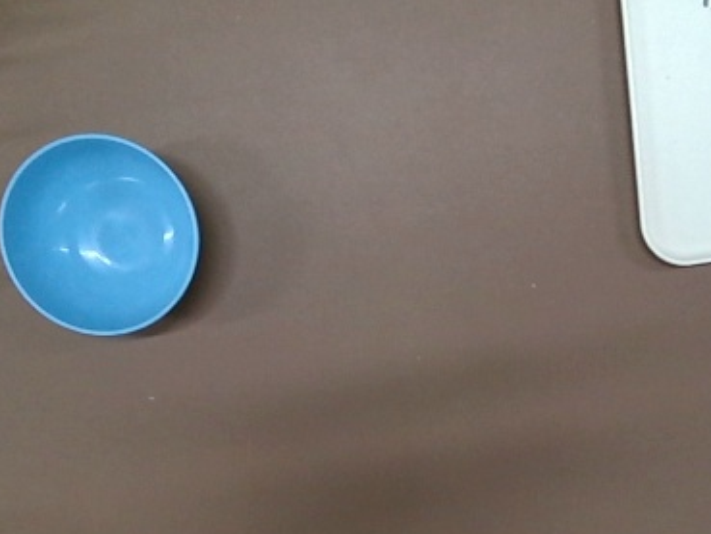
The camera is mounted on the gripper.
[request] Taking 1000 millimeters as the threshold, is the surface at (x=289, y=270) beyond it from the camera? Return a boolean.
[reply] False
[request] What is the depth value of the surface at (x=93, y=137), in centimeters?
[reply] 51.3 centimeters
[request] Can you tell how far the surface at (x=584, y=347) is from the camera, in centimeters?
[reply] 55.2 centimeters
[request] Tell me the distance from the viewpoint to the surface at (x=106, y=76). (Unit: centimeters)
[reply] 56.3 centimeters
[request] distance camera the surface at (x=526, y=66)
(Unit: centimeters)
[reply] 54.4 centimeters
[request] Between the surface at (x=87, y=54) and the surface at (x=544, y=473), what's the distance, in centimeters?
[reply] 45.7 centimeters
